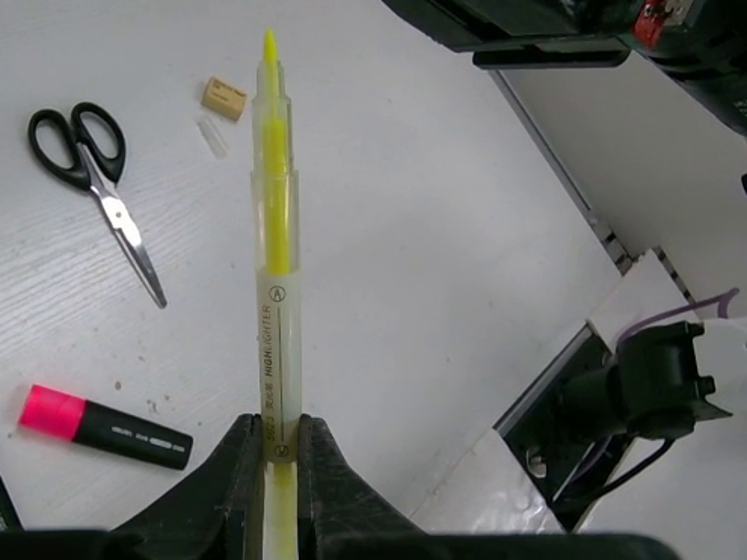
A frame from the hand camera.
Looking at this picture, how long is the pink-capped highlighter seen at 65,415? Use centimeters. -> 10 cm
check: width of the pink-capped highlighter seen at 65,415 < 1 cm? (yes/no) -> no
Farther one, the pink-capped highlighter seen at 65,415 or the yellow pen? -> the pink-capped highlighter
